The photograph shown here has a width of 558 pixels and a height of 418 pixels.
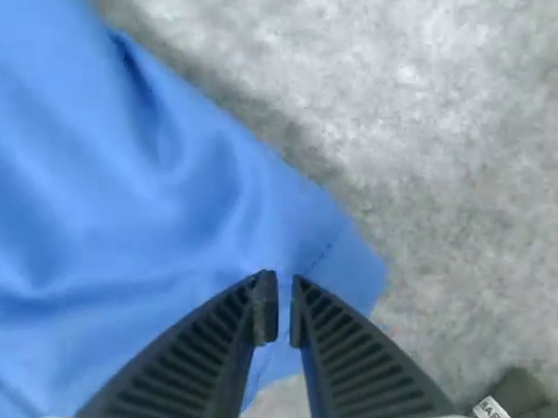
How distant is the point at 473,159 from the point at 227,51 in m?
0.091

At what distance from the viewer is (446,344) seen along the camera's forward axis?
7.21 inches

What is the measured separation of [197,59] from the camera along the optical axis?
5.74 inches

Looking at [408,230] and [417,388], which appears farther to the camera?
[408,230]

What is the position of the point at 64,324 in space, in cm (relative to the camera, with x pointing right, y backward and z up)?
(-6.6, -15.0, -3.6)

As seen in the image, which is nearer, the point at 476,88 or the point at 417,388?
the point at 417,388

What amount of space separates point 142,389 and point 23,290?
0.256 ft

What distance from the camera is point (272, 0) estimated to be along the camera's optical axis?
142 mm

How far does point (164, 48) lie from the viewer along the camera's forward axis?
0.474 feet

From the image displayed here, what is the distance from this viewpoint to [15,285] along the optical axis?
14.6 cm

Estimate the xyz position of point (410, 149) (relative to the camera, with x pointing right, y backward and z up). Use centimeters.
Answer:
(4.5, -15.9, 2.0)

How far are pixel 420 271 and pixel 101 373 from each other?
11.5cm

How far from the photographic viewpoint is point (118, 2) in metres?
0.140

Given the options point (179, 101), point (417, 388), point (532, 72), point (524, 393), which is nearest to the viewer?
point (417, 388)

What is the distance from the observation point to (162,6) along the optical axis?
0.141m

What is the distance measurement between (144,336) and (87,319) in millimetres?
18

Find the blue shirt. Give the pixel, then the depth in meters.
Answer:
(102, 220), 0.142 meters

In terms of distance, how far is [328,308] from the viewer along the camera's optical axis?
114 millimetres
